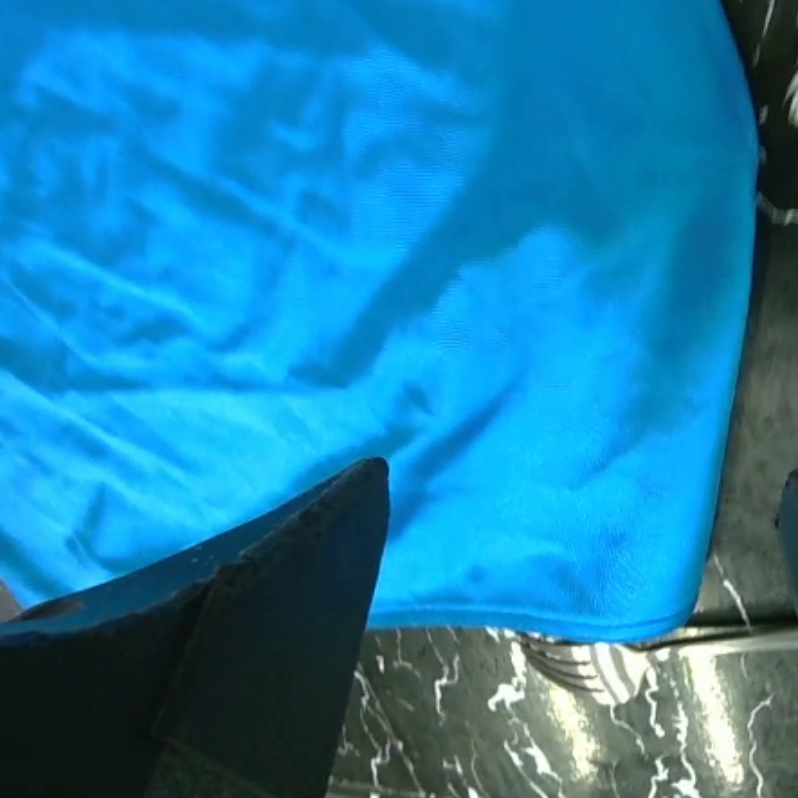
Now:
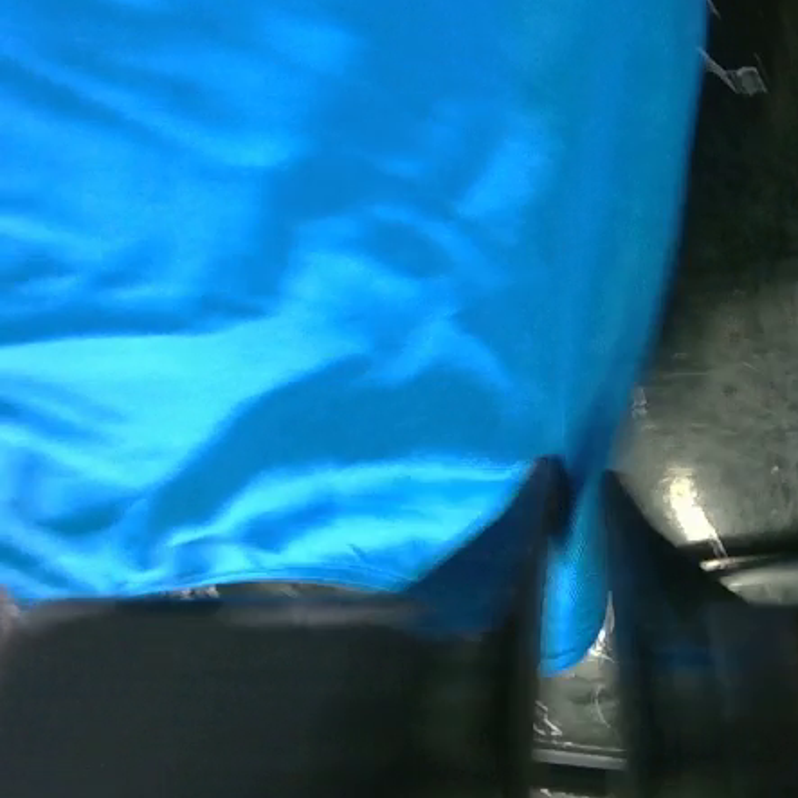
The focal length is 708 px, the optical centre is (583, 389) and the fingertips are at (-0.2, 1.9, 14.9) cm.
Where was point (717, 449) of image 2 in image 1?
[747, 520]
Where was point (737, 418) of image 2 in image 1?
[766, 493]
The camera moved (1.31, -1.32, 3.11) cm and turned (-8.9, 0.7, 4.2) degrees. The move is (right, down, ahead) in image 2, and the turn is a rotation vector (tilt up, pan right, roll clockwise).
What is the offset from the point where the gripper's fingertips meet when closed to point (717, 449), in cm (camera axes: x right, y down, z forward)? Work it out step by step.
In image 1: (747, 520)
Lens distortion: small
Without the rotation = (747, 520) rotated by (8.9, -0.7, -4.2) degrees = (741, 397)
Shift in y = 397 - 449 = -52 px
Pixels from centre = 397 - 389 = 8 px
Depth = (focal length * move down - pixels from centre * move ahead) / shift = (708 * (-1.32) - 8 * 3.11) / (-52) = (-934.56 - 24.88) / (-52) = -959.44 / (-52) = 18.5 cm
Right of the camera = (x - centre x) * depth / focal length = (717 - 583) * 18.5 / 708 = 3.5 cm
Down from the camera = (y - centre y) * depth / focal length = (449 - 389) * 18.5 / 708 = 1.6 cm
From the fingertips = (right, down, depth) - fingertips = (3.5, 1.6, 18.5) - (-0.2, 1.9, 14.9) = (3.7, -0.3, 3.6) cm
Is that point where the fingertips would close? no
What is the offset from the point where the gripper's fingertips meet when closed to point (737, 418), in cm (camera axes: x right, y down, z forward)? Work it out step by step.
In image 1: (766, 493)
Lens distortion: small
Without the rotation = (766, 493) rotated by (8.9, -0.7, -4.2) degrees = (758, 369)
Shift in y = 369 - 418 = -49 px
Pixels from centre = 369 - 389 = -20 px
Depth = (focal length * move down - pixels from centre * move ahead) / shift = (708 * (-1.32) - (-20) * 3.11) / (-49) = (-934.56 - (-62.2)) / (-49) = -872.36 / (-49) = 17.8 cm
Right of the camera = (x - centre x) * depth / focal length = (737 - 583) * 17.8 / 708 = 3.9 cm
Down from the camera = (y - centre y) * depth / focal length = (418 - 389) * 17.8 / 708 = 0.7 cm
From the fingertips = (right, down, depth) - fingertips = (3.9, 0.7, 17.8) - (-0.2, 1.9, 14.9) = (4.1, -1.2, 2.9) cm
Is that point where the fingertips would close? no
